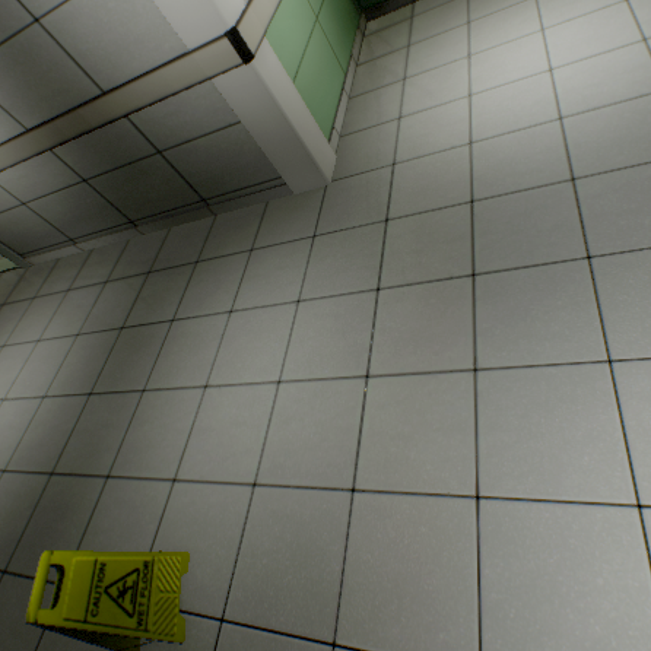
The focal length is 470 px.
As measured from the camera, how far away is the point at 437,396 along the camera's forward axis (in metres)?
2.02

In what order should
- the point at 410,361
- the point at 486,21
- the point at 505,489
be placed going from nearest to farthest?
the point at 505,489, the point at 410,361, the point at 486,21

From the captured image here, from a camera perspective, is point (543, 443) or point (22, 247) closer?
point (543, 443)

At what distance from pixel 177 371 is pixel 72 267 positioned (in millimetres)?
2228

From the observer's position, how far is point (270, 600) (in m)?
1.94

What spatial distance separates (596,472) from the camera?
1.61m

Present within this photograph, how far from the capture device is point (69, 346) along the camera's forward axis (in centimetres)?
365

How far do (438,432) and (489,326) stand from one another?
1.71ft

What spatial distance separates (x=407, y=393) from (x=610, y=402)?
0.77 meters

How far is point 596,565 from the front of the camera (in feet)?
4.91

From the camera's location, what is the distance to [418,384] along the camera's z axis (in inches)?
82.1

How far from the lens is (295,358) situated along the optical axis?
2.51 meters

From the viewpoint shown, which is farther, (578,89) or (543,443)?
(578,89)

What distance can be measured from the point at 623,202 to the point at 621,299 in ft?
1.74

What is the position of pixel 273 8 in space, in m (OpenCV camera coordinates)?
(-0.32, -1.96, 2.69)

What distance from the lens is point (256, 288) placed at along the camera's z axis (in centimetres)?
296

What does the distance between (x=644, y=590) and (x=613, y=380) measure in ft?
2.14

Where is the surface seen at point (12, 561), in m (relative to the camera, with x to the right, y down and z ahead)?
(-1.68, 1.25, 2.73)

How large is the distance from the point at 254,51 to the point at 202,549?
2.52 meters

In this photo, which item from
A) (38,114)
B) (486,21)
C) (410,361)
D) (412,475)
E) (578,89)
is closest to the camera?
(412,475)

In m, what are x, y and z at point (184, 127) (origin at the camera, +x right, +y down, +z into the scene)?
(-0.93, -1.31, 2.98)

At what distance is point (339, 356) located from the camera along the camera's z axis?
2.37m

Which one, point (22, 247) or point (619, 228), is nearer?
point (619, 228)
